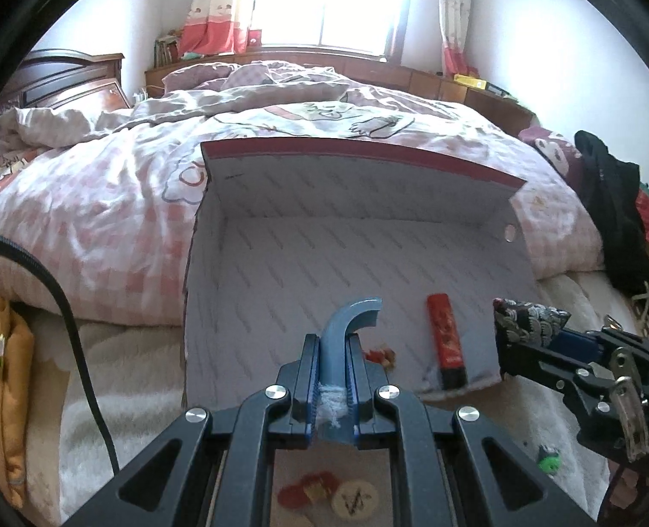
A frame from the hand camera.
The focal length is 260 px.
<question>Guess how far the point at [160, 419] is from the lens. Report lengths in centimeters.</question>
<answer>Maybe 14.3 cm.</answer>
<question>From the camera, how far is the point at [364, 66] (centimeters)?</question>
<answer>I'd say 177.1 cm.</answer>
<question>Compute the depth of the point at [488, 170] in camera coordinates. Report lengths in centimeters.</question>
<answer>Looks like 18.0 cm.</answer>
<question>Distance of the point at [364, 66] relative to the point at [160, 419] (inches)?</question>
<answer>My estimate is 97.8 in.</answer>
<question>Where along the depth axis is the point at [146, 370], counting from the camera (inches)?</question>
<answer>Maybe 6.8 in.</answer>
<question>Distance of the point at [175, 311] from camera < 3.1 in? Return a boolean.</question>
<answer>False</answer>
